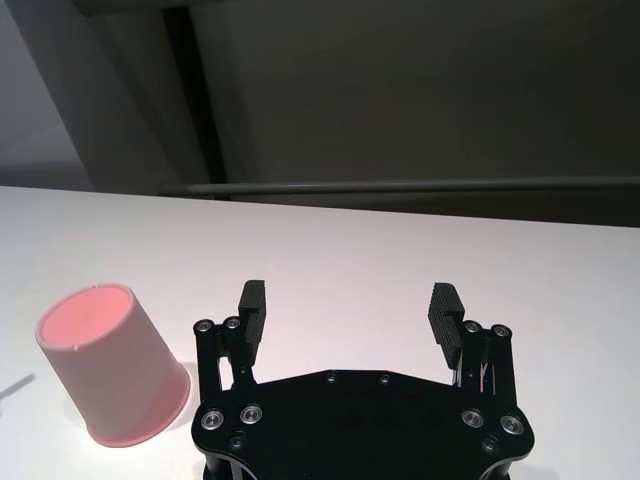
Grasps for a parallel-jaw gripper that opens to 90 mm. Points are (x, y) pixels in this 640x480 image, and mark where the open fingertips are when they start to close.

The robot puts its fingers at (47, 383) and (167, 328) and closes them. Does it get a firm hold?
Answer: Yes

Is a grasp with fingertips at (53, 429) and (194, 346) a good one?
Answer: No

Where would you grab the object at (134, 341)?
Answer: [[40, 394], [169, 318]]

